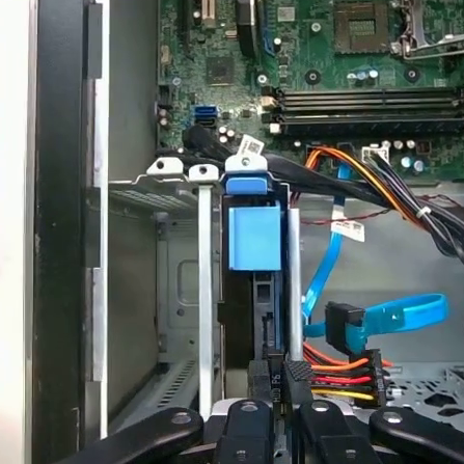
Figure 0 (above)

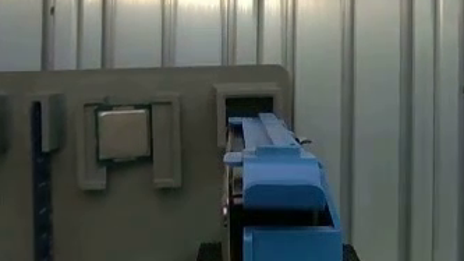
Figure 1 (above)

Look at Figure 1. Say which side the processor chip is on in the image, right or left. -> left
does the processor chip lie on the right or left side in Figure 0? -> right
